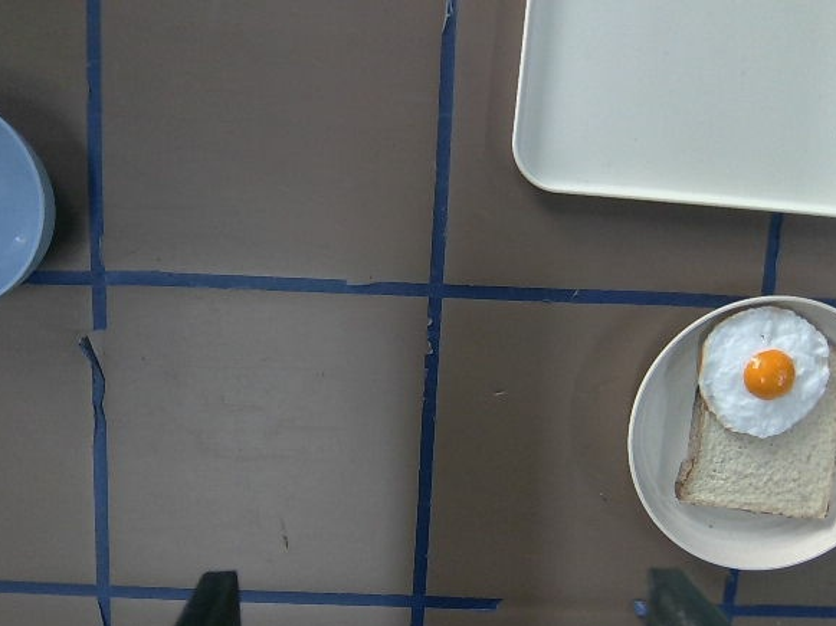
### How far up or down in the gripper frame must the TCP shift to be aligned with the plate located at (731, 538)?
For the arm to point straight at the plate located at (731, 538), its up/down shift in the gripper's frame is 12.3 cm down.

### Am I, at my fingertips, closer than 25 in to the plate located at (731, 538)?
yes

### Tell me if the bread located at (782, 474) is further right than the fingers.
yes

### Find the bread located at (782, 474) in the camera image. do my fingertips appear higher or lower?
In the camera image, the fingertips appear lower than the bread located at (782, 474).

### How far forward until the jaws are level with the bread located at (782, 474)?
The bread located at (782, 474): 32.1 cm.

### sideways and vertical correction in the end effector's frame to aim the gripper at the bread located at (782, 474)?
Move the gripper 27.4 cm to the right and 7.1 cm down.

